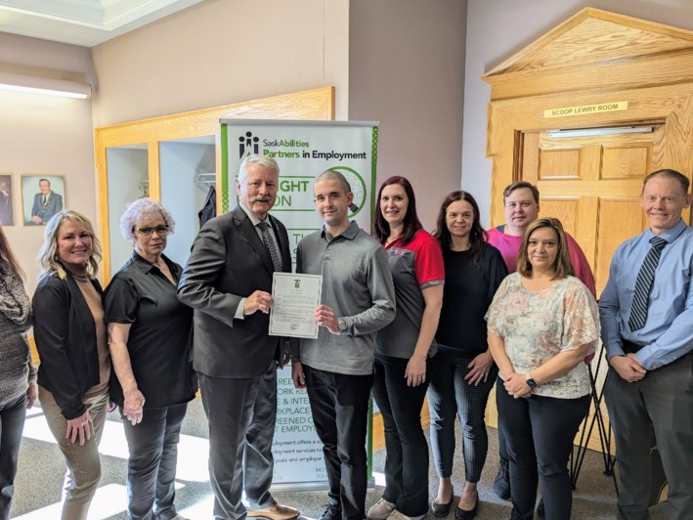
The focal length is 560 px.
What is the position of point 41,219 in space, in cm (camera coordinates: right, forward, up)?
(-296, 537, 39)

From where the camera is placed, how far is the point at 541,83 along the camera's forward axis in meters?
3.85

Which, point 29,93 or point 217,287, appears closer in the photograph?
point 217,287

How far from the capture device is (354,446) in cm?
256

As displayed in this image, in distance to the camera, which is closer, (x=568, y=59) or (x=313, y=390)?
(x=313, y=390)

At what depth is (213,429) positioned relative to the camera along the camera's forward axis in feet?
8.24

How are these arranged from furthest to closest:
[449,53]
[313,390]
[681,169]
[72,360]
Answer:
1. [449,53]
2. [681,169]
3. [313,390]
4. [72,360]

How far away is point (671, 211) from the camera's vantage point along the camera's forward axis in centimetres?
254

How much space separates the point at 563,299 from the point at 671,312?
20.3 inches

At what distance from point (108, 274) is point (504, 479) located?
4.34 m

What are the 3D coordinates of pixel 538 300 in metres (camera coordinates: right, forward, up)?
(0.83, 2.49, -0.18)

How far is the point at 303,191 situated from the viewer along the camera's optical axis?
3.12 m

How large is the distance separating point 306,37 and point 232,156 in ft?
3.89

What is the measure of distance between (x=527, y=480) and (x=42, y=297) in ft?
7.37

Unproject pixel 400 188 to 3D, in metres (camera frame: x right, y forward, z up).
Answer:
(0.25, 2.66, 0.34)

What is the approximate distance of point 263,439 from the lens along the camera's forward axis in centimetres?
291

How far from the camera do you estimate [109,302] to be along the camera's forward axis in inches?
90.7

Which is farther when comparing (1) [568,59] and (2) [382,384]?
(1) [568,59]

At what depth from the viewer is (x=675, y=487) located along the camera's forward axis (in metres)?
2.52

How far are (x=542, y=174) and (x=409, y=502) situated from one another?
2.37 metres

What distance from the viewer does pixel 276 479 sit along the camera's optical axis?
3261 millimetres

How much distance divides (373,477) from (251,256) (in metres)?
1.78

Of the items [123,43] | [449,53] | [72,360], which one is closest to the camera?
[72,360]
